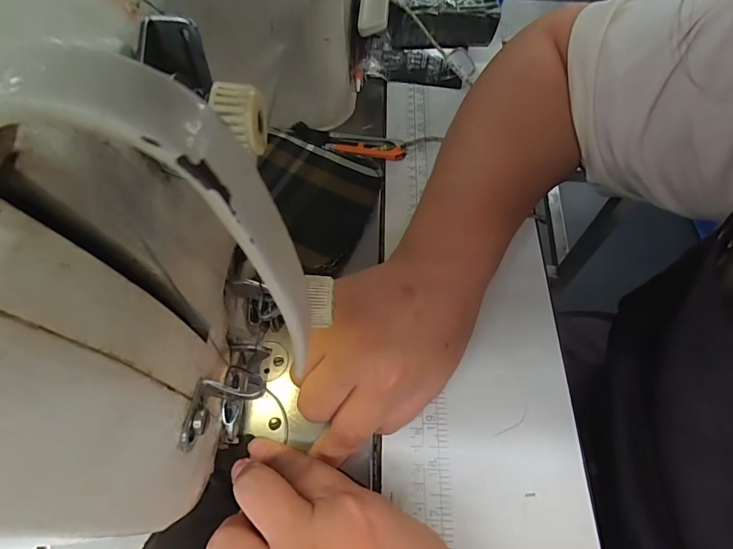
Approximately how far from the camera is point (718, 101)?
221 millimetres

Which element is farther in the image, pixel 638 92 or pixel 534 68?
pixel 534 68

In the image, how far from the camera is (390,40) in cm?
36.6

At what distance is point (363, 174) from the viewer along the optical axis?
342mm

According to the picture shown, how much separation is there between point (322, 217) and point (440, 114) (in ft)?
0.510

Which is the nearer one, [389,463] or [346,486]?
[346,486]

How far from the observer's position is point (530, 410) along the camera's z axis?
0.260 m

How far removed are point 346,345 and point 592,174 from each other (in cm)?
22.8

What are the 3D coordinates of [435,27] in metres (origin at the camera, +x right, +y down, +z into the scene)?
(0.058, -0.208, 0.357)

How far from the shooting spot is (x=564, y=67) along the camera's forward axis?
29.3cm

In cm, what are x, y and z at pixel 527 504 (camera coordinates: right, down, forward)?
(9.0, 12.9, 23.8)

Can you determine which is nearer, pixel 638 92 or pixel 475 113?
pixel 638 92

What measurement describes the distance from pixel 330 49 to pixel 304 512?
30.8 cm

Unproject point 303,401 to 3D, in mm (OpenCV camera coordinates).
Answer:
(-33, 67, 223)

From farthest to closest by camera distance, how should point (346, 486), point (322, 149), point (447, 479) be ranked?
1. point (322, 149)
2. point (447, 479)
3. point (346, 486)

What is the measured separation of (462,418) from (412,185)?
18.3 cm

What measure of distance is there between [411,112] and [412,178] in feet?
0.251

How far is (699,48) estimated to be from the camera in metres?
0.232

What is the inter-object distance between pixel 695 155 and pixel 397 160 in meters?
0.199

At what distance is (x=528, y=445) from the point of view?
251 mm

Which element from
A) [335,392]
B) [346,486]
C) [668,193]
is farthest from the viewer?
[668,193]

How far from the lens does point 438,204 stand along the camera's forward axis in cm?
27.9

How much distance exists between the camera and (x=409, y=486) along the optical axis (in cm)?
24.2
